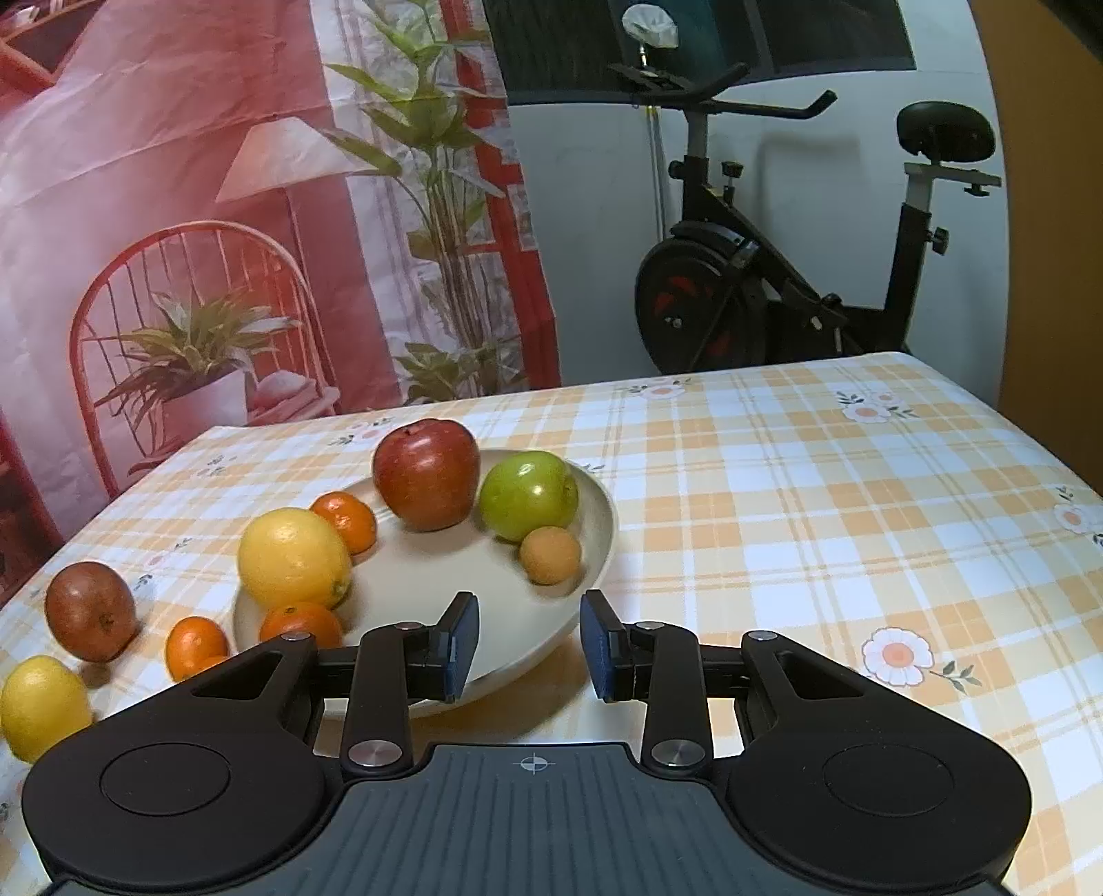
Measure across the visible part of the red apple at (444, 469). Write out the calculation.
Physical size ≈ 5.7 cm
Opposite edges: (379, 493), (480, 457)
Size in pixels = √((480 − 379)² + (493 − 457)²) = 107 px
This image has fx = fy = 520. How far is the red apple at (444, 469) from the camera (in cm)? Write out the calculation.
Depth = focal length × physical size ÷ size in pixels = 520 × 5.7 ÷ 107 = 27.7 cm
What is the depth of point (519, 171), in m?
0.917
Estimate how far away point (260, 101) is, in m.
0.553
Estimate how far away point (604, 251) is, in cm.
146.7
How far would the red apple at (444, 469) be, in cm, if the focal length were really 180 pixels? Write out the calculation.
Depth = focal length × physical size ÷ size in pixels = 180 × 5.7 ÷ 107 = 9.6 cm
